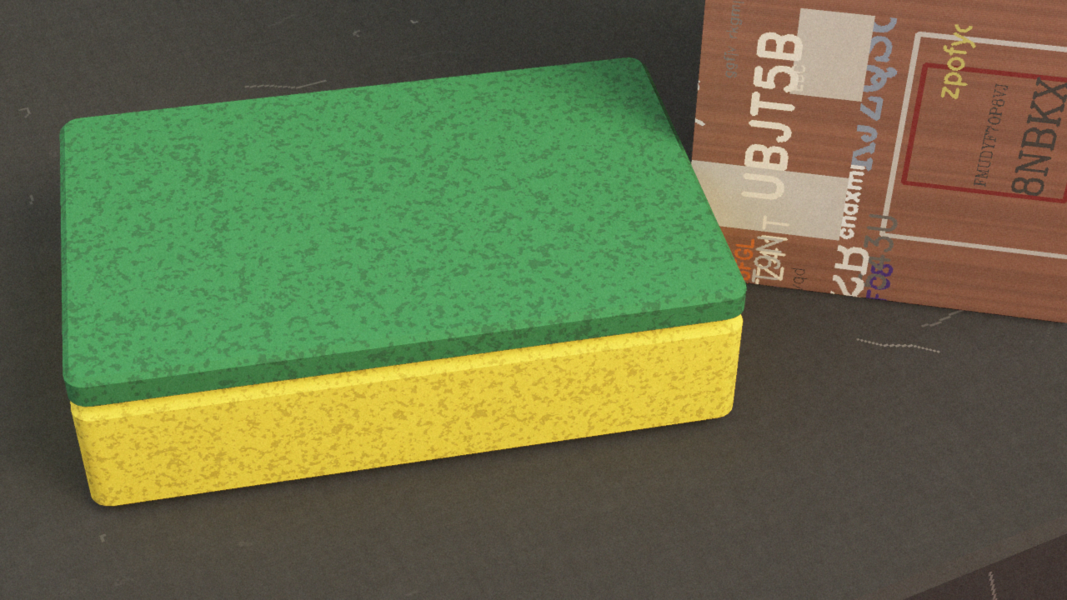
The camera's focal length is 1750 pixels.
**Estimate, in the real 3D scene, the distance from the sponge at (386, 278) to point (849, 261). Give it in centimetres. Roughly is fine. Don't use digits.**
Nine centimetres

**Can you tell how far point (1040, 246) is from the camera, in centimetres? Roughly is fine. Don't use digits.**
Thirty centimetres

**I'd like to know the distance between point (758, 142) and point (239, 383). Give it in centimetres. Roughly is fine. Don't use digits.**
Ten centimetres

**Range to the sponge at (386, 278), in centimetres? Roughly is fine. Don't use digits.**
Twenty-seven centimetres

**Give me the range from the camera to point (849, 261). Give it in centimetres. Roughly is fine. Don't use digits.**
Thirty-one centimetres

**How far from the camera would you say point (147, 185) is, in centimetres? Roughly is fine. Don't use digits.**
Twenty-nine centimetres

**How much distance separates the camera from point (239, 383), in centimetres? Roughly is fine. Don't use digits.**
Twenty-six centimetres

